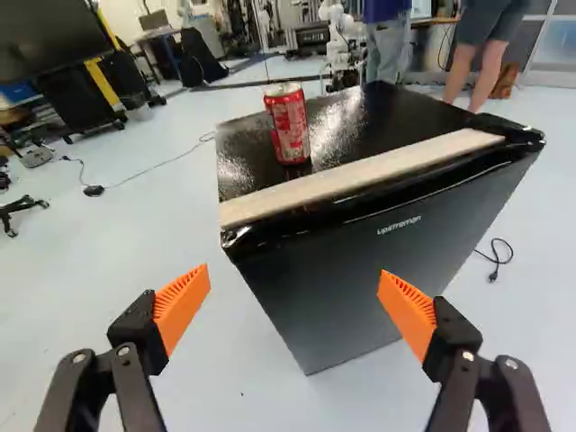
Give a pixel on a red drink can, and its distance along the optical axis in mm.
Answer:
(288, 125), 311 mm

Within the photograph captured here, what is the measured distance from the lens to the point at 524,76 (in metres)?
2.33

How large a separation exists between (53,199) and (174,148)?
4.175 feet

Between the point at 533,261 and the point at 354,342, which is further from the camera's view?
the point at 533,261

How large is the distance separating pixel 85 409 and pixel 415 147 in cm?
41.9

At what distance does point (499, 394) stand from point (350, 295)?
337mm

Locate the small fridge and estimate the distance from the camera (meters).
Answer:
(350, 279), 0.379 meters

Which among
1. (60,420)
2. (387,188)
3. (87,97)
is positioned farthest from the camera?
(87,97)

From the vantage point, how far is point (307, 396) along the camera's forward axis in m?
0.76

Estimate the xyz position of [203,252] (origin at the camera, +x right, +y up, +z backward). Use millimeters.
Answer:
(-565, -162, -1320)

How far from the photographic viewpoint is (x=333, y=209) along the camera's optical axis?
0.28m

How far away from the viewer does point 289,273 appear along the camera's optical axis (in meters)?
0.31

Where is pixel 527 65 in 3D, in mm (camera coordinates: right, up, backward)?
(2599, 1808, -2266)

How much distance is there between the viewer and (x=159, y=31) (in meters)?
5.01

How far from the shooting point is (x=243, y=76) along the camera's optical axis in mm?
4637

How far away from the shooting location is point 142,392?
0.09 metres

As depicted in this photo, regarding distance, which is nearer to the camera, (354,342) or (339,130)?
(339,130)

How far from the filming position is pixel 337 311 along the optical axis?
1.502ft

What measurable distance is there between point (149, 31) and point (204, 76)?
2333mm
